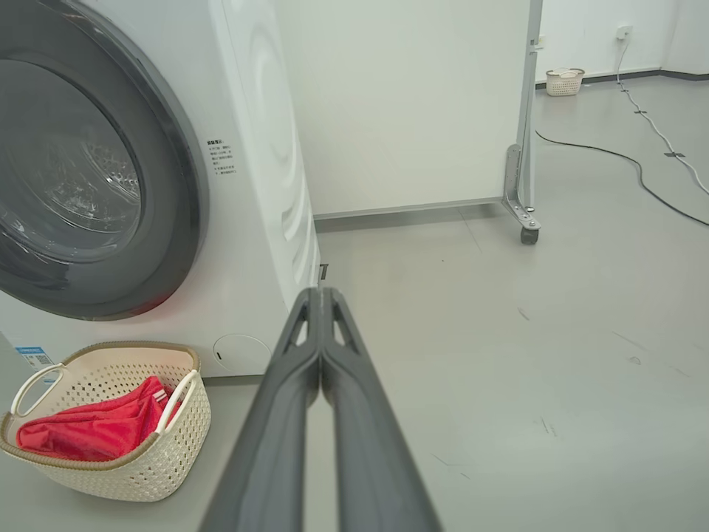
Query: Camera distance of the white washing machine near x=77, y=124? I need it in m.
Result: approx. 0.497 meters
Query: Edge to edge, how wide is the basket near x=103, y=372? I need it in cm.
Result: approx. 32.9 centimeters
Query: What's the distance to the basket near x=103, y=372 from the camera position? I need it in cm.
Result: approx. 71.2 centimeters
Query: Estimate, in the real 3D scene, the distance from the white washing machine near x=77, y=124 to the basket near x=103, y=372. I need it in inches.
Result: approx. 17.8 inches
